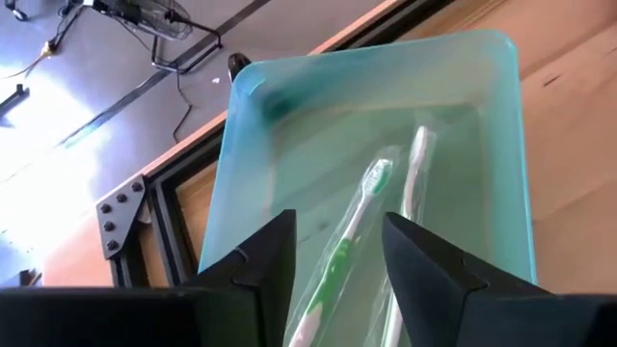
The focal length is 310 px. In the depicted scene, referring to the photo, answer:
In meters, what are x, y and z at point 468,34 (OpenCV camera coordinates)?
(0.093, -0.084, 0.183)

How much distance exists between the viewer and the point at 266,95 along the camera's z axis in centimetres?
25.8

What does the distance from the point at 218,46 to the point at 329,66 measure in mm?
1588

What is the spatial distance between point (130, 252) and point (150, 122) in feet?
4.992

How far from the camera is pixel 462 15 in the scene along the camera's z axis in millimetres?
265

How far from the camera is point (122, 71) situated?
1.785m

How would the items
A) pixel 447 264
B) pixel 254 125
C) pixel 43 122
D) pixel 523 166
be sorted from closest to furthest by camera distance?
pixel 447 264
pixel 523 166
pixel 254 125
pixel 43 122

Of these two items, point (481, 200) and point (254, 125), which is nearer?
point (481, 200)

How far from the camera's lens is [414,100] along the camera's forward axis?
9.90 inches

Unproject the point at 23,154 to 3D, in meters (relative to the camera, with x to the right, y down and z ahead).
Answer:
(-1.731, -0.129, 1.862)

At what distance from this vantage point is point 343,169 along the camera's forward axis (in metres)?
0.259

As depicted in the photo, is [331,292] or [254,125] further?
[254,125]

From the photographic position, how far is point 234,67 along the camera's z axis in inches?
10.88

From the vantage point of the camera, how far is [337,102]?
0.268 meters

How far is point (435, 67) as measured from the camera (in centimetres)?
21.3

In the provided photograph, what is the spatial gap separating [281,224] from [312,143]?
0.606 feet

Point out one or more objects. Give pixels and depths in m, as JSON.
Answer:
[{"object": "green-handled toothbrush", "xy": [349, 236], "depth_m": 0.228}, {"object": "pale green bin", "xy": [241, 193], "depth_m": 0.258}, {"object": "white-handled toothbrush", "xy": [410, 208], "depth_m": 0.224}]

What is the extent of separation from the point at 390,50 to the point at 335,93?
0.199 ft
